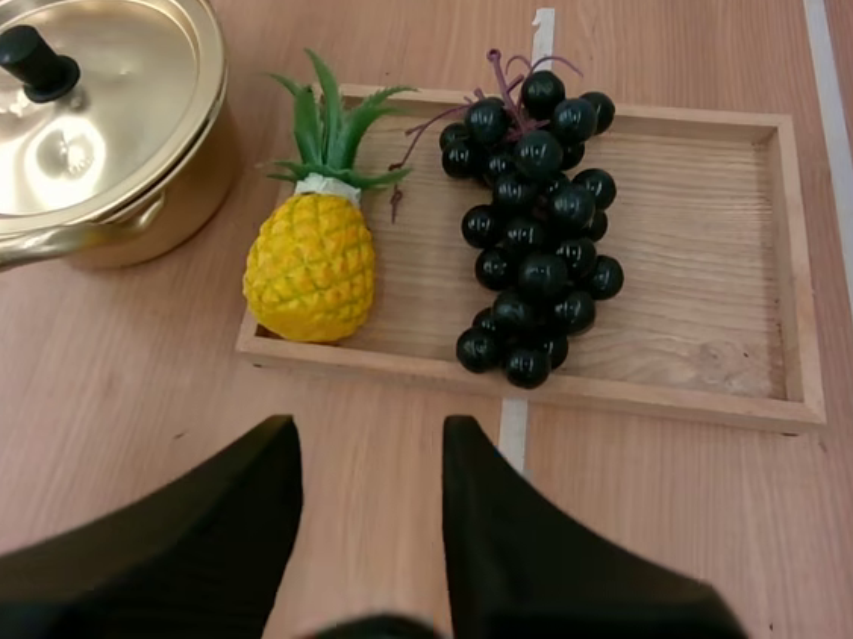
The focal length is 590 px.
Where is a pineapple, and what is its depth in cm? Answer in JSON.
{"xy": [309, 271], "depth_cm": 24.3}
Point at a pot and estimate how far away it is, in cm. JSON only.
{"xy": [94, 153], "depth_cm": 26.7}
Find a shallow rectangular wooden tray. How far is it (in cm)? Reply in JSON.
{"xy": [708, 335], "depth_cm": 27.8}
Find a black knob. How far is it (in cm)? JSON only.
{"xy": [47, 71], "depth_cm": 26.6}
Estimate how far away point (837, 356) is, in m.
0.276
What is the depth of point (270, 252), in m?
0.250
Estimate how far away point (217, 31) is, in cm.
28.7
